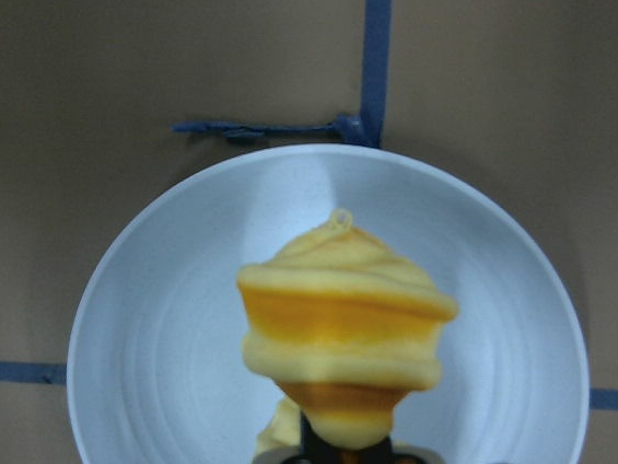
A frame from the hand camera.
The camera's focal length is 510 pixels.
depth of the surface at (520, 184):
205 mm
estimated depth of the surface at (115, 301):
198 mm
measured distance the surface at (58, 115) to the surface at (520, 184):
188 mm
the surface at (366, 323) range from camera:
121 mm
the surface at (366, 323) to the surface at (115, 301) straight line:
118 mm
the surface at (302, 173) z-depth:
190 mm
